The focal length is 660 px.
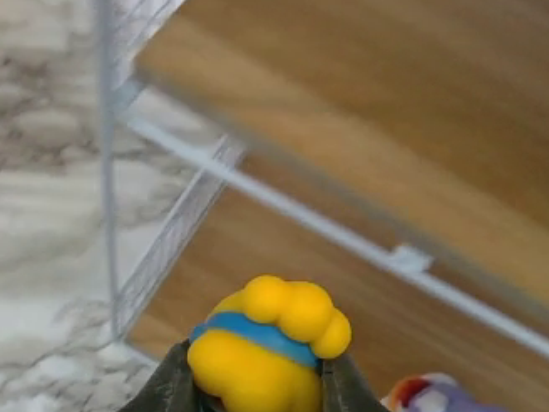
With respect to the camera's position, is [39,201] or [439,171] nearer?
[439,171]

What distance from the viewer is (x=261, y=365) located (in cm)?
12.4

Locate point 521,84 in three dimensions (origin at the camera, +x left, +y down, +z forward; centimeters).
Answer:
(-8.0, -3.9, 21.4)

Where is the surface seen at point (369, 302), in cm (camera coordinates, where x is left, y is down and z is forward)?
(-6.2, 6.4, 42.8)

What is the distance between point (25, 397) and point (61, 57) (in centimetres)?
24.3

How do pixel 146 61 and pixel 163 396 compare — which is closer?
pixel 163 396

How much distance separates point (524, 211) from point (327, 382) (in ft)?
0.339

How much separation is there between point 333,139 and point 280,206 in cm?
2.5

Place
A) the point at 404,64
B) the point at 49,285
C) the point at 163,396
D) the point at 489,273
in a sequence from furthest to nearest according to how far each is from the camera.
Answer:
the point at 49,285 → the point at 404,64 → the point at 489,273 → the point at 163,396

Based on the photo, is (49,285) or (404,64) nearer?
(404,64)

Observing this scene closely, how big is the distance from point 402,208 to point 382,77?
4.5 cm

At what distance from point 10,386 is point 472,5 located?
0.317 meters

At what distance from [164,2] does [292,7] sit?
1.124 feet

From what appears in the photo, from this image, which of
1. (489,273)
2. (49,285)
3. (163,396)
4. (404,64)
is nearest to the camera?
(163,396)

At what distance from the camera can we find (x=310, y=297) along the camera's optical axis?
0.129 m

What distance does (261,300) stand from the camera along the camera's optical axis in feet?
0.423

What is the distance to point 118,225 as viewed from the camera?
1.430ft

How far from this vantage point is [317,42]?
0.678 ft

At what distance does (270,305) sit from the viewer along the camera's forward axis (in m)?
0.128

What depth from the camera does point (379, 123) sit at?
7.73 inches

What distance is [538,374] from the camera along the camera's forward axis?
428 mm

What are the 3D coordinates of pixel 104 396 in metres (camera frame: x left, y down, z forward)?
(0.101, 0.113, 0.384)

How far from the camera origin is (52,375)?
0.384 m
